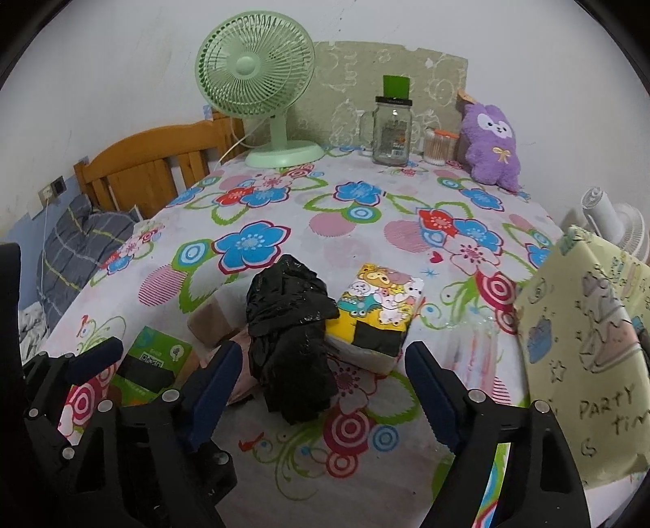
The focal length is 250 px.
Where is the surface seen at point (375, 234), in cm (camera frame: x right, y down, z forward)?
(5.7, -4.7, 26.3)

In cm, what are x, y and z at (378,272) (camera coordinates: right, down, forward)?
(4.1, -0.4, 18.2)

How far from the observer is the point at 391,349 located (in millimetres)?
136

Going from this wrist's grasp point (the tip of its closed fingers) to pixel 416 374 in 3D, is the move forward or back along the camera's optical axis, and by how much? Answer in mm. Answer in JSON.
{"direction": "back", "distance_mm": 33}

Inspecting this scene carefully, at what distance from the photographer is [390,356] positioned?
0.13 metres

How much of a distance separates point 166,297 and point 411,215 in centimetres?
29.0

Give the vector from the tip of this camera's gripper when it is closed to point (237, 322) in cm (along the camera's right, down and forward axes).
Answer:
(-6.0, -0.7, 3.4)

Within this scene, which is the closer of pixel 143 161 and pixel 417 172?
pixel 417 172

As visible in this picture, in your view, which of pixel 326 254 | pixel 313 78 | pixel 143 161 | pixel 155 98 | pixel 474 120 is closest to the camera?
pixel 326 254

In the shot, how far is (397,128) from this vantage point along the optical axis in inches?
15.21

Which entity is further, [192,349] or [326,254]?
[326,254]

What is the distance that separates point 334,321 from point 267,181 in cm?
32.6

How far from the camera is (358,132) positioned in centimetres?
53.2

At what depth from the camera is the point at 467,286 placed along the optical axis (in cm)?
20.2

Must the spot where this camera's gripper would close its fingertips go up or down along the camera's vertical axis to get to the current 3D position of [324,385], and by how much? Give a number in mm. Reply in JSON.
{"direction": "down", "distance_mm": 19}

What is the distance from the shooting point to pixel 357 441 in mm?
118

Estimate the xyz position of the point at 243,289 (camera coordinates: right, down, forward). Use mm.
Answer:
(-57, 8, 174)

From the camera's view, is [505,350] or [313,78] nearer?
[505,350]

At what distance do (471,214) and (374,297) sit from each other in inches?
9.73

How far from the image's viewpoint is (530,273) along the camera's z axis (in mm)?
211

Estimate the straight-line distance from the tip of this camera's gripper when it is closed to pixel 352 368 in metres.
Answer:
0.04

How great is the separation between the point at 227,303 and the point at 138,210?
925mm

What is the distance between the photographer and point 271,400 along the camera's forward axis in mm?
122

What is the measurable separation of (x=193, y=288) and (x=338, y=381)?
15.5 cm

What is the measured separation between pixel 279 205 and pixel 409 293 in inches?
8.80

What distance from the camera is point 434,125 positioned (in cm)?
47.5

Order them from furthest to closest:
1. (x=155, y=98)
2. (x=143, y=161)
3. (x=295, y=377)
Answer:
(x=143, y=161), (x=155, y=98), (x=295, y=377)
